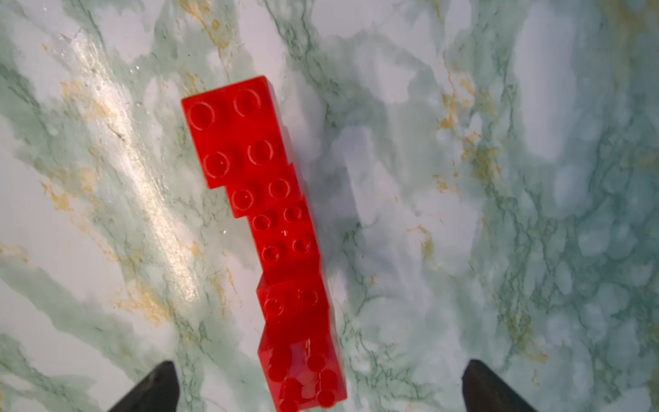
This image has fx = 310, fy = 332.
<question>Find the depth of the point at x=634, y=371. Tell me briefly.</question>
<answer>About 24.2 centimeters from the camera.</answer>
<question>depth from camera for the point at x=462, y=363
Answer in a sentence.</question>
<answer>I'd say 22.8 centimeters.</answer>
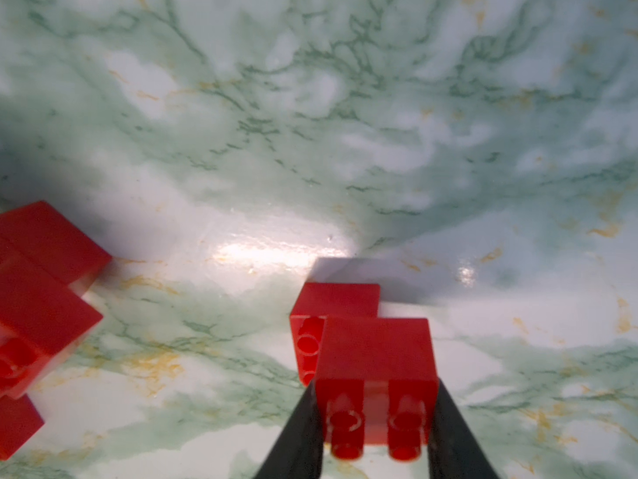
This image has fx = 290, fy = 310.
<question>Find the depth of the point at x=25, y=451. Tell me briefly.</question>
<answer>About 21.4 centimeters from the camera.</answer>
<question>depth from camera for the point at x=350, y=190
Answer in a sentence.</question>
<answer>I'd say 10.2 centimeters.</answer>
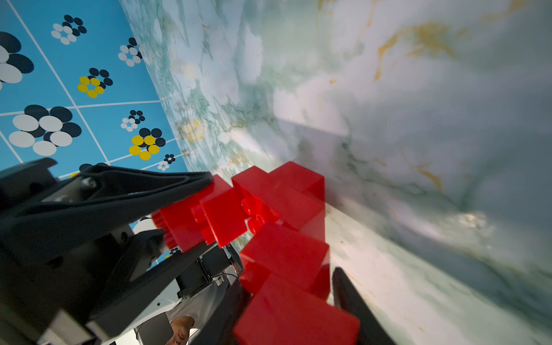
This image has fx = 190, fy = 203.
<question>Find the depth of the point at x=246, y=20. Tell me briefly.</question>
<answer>About 11.3 centimeters from the camera.</answer>
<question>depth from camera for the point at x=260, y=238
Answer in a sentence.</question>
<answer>I'd say 7.9 centimeters.</answer>
